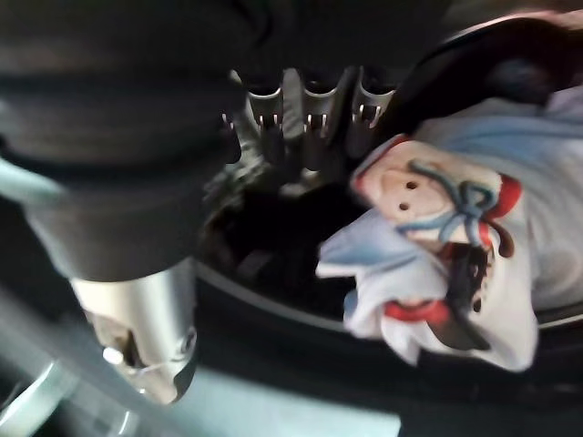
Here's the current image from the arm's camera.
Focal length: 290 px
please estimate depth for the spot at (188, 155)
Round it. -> Approximately 6 cm.
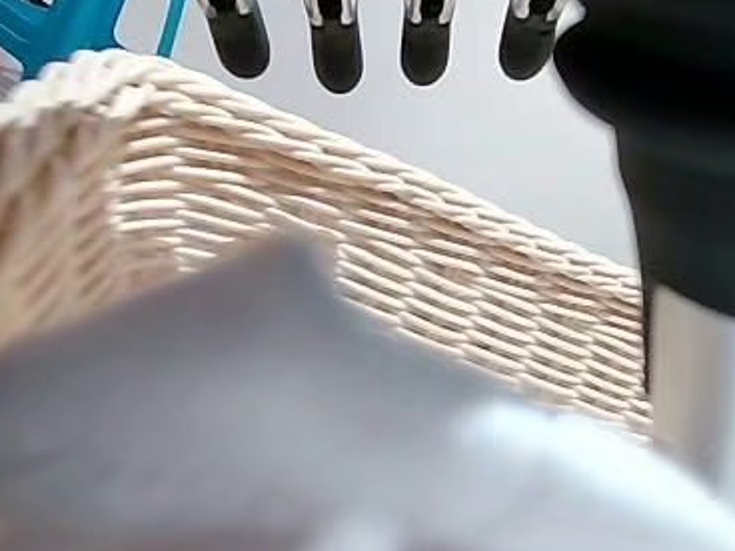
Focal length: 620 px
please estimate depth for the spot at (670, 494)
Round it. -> Approximately 11 cm.
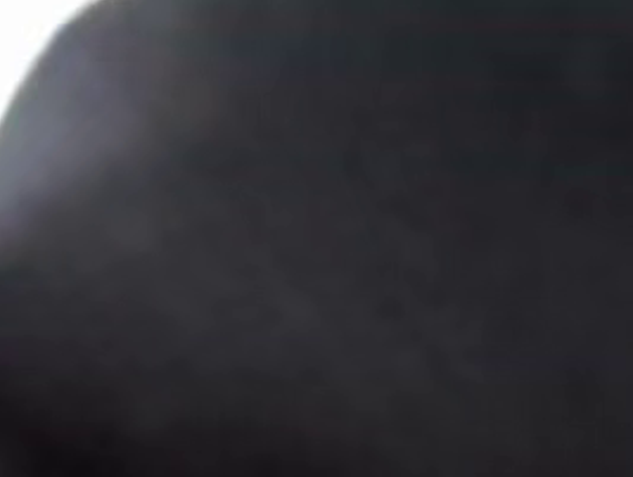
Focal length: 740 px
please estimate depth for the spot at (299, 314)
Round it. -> Approximately 7 cm.
